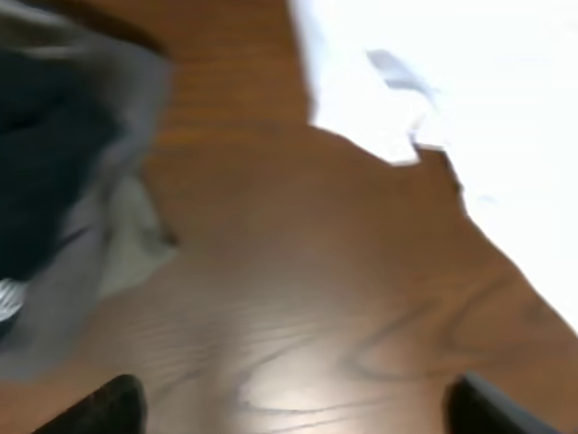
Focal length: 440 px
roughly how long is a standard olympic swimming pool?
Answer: 50 metres
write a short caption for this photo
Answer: a blurry view of a brown wooden surface with white fabric on one side and dark and grey fabric on the other.
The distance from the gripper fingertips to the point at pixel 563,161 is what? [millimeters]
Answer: 427 millimeters
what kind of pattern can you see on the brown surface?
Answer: it has dark, curving wood grain lines.
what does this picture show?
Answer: it's a blurry close view of a shiny wood-grain surface with cloth-like items at the left and upper right, and dark gripper tips at the bottom edge.
